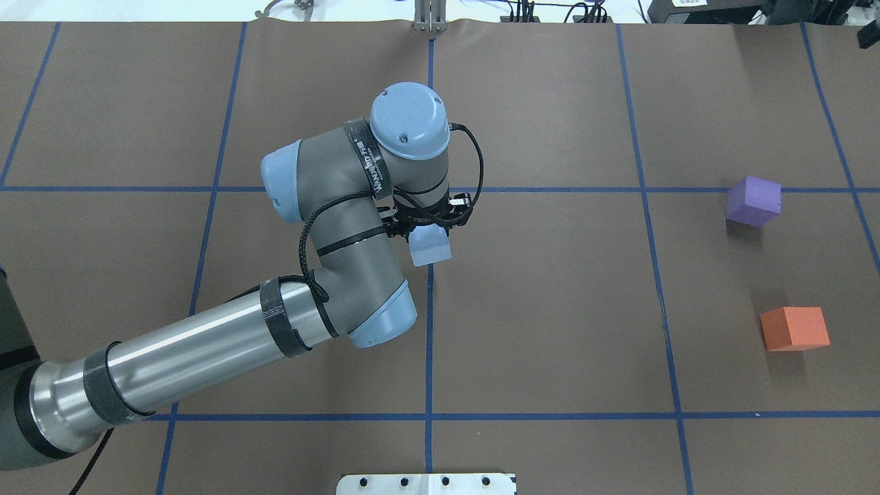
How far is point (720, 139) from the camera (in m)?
0.943
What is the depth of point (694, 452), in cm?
74.2
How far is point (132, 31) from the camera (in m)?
1.023
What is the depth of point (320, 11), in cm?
119.2
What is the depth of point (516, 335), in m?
0.805
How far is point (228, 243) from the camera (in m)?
0.857
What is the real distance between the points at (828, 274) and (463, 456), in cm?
71.7
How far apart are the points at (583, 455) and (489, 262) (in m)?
0.339
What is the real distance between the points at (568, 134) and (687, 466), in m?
0.608
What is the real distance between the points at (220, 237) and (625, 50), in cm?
90.1
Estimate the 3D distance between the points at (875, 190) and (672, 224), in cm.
39.9
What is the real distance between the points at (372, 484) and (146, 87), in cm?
88.0
